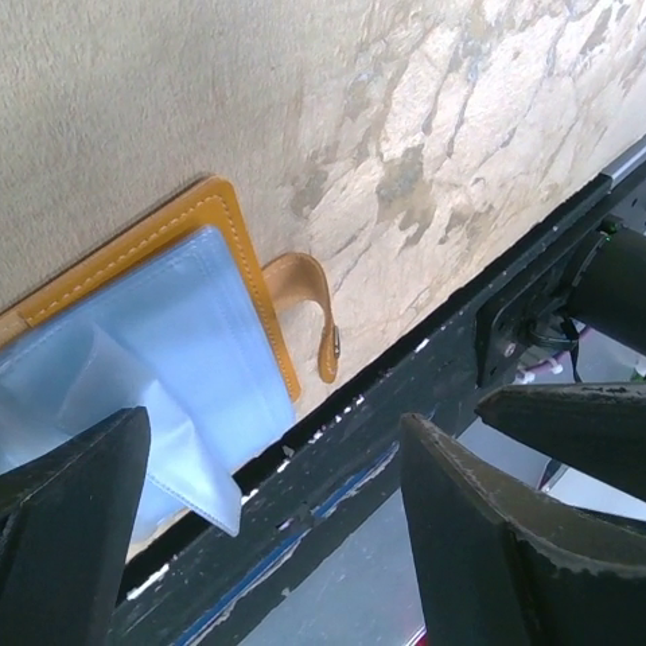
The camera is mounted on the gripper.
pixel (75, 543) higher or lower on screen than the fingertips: lower
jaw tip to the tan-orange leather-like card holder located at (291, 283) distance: 5.6 centimeters
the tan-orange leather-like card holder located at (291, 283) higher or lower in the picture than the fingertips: higher
